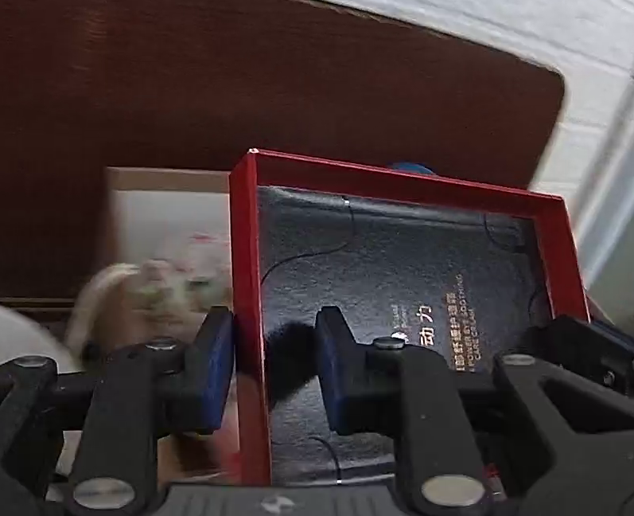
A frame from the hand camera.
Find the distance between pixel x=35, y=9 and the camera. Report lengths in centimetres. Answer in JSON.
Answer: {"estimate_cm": 26.1}
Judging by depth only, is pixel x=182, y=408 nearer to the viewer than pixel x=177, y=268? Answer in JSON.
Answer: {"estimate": true}
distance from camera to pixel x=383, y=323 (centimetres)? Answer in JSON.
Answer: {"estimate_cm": 17.8}
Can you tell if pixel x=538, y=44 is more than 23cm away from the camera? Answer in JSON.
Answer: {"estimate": true}
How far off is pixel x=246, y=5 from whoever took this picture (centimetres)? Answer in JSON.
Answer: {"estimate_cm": 31.6}
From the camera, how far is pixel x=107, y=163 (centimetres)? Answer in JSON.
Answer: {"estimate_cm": 33.4}
